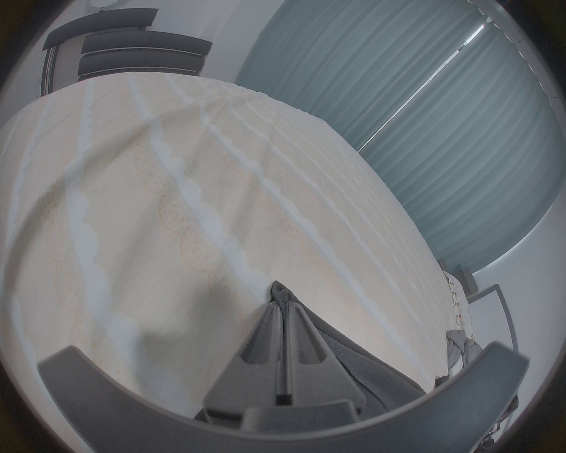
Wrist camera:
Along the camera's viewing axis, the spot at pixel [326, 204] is 20.1 cm out.
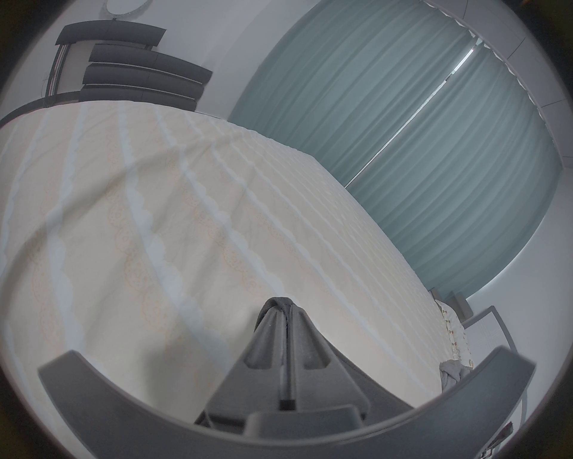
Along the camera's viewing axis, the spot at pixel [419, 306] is 45.2 cm out.
